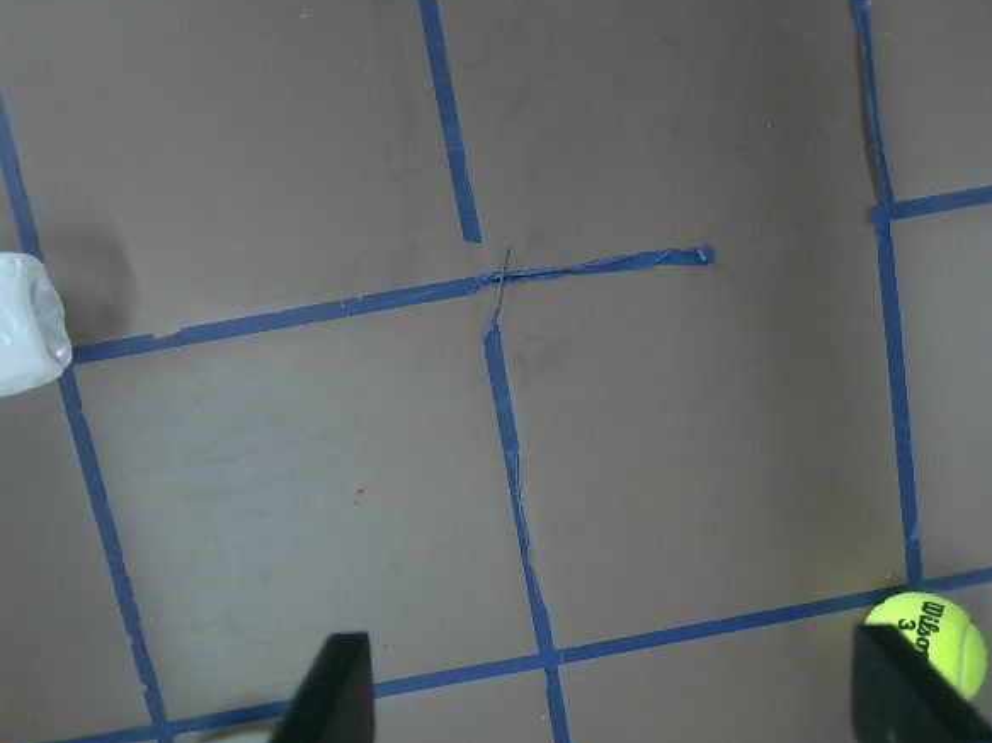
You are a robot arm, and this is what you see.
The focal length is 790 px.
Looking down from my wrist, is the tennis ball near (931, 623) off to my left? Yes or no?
no

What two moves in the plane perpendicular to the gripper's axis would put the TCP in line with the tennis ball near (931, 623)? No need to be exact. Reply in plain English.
To line the gripper up with the tennis ball near (931, 623) in its own frame, it should move 8 inches to the right and 5 inches down.

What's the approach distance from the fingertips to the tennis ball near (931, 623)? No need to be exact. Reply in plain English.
Measured along the approach axis, the fingertips are short of the tennis ball near (931, 623) by 11 inches.

